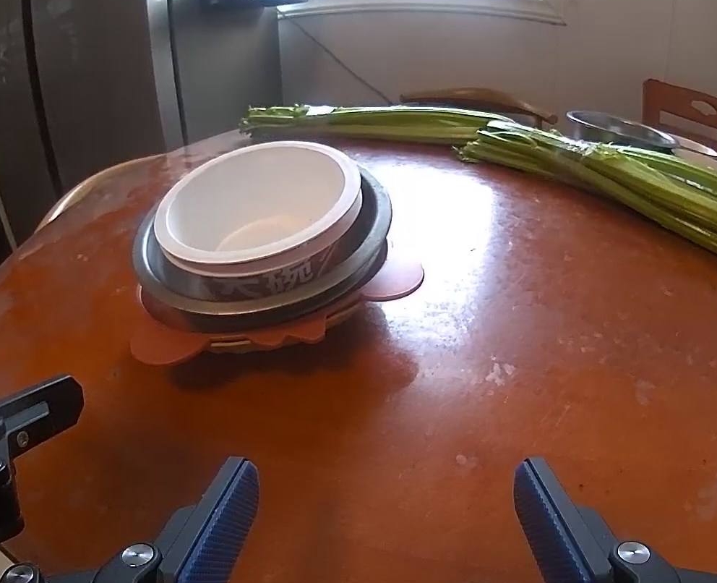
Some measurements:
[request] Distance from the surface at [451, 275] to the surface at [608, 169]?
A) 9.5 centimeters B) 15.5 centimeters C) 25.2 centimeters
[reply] C
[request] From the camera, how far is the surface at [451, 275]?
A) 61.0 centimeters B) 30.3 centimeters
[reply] B
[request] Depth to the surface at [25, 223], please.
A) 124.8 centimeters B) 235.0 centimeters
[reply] A
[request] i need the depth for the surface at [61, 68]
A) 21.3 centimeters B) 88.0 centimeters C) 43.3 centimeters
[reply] B
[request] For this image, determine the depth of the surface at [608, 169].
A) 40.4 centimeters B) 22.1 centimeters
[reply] A
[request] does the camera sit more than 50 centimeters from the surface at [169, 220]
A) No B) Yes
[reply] A
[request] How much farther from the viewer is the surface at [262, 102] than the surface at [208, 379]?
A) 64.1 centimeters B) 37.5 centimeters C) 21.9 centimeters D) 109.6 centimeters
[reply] D
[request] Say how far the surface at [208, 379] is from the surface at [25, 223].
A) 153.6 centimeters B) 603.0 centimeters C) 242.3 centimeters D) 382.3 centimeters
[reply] A
